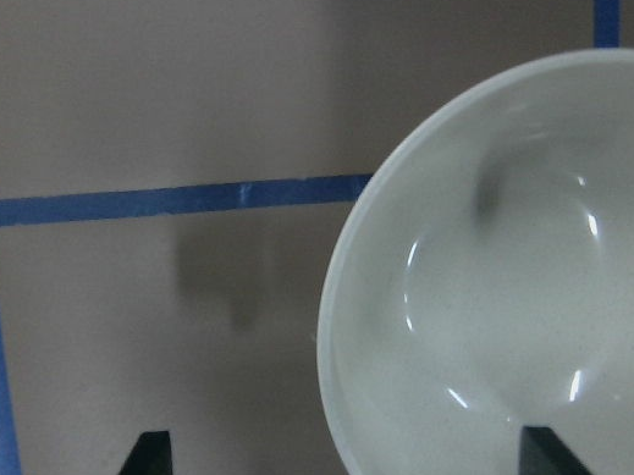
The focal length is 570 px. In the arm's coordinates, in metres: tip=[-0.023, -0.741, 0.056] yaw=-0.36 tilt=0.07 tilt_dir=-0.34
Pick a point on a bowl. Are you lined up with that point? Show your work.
Bowl: at (505, 293)
Where the gripper would land: (321, 370)
Gap right in the image ≈ 0.068 m
Gap up in the image ≈ 0.030 m
Image right, in the arm's axes = (cos(yaw), sin(yaw)) = (cos(-0.36), sin(-0.36)) = (0.936, -0.352)
Image up, in the arm's axes = (-sin(yaw), cos(yaw)) = (0.352, 0.936)
Move = gap right × image right + gap up × image up = 0.068 × (0.936, -0.352) + 0.030 × (0.352, 0.936) = (0.074, 0.004) m
Target = tip + move = (-0.023, -0.741) + (0.074, 0.004) = (0.051, -0.737) m
Length of the move = √(0.074² + 0.004²) = 0.074 m
Lined up (within 0.02 m)? 0.074 ≥ 0.02, so no
